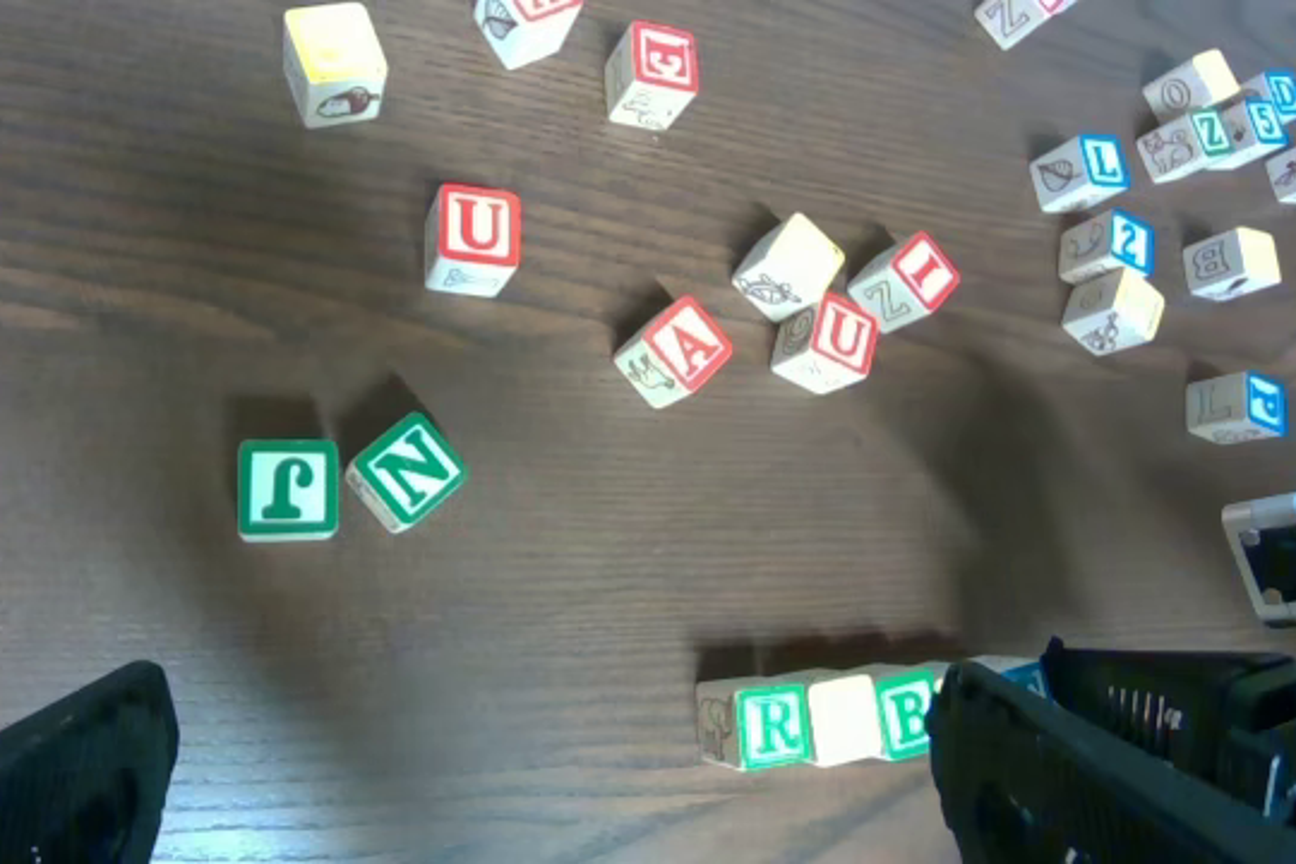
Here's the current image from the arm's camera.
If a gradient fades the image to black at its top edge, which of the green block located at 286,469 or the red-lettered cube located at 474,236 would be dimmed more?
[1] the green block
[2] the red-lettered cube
[2] the red-lettered cube
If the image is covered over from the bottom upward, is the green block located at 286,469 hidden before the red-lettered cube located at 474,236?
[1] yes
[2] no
[1] yes
